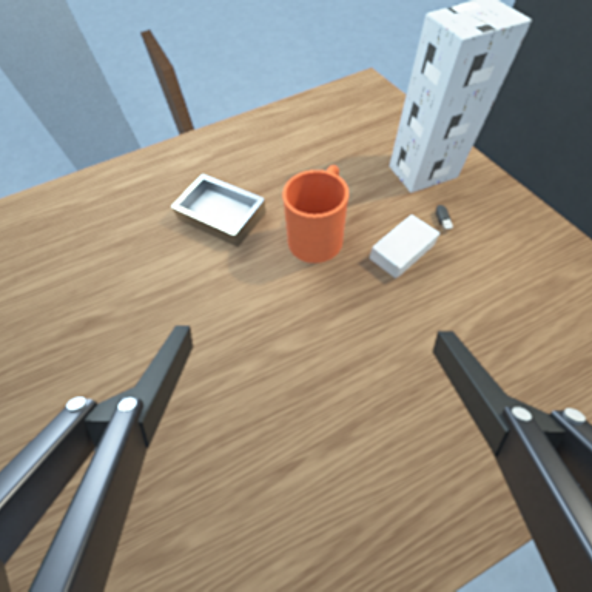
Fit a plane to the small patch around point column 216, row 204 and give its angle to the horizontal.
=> 1°
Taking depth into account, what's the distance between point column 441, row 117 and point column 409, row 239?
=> 12.7cm
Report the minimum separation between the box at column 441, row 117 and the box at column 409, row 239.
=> 5.8cm
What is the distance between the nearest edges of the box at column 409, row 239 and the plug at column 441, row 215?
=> 2.1cm
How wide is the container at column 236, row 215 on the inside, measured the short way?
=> 5.5cm
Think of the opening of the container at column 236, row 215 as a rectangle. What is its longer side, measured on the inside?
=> 8.9cm
